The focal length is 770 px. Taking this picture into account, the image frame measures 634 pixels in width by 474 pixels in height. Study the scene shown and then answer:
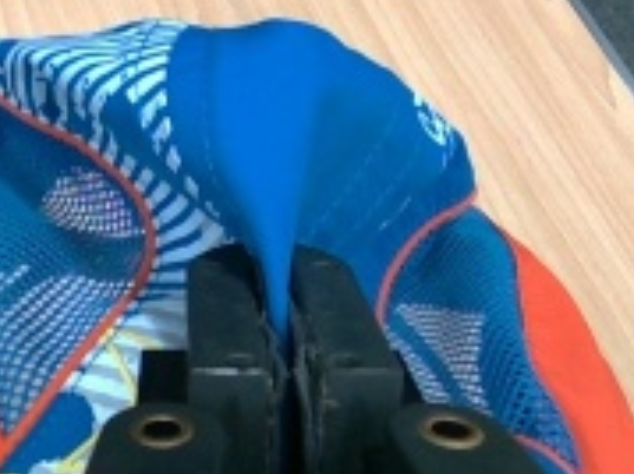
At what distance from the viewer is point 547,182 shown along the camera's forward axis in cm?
47.2

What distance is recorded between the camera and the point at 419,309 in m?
0.141

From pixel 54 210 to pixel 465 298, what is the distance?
0.075m

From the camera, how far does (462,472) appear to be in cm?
6.6

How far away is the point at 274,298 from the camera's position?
0.298 ft

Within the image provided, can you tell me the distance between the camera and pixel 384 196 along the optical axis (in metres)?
0.137

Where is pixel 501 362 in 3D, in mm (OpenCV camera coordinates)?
(30, 21, 133)

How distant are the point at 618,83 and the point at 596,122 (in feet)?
0.117

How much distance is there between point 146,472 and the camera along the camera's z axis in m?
0.062

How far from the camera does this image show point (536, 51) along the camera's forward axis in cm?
51.2

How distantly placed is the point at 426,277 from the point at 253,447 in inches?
2.93

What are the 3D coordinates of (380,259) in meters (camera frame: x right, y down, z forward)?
(0.011, 0.004, 0.138)

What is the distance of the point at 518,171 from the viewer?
0.469 metres

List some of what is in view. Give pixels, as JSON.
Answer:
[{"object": "blue cloth", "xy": [288, 168]}]
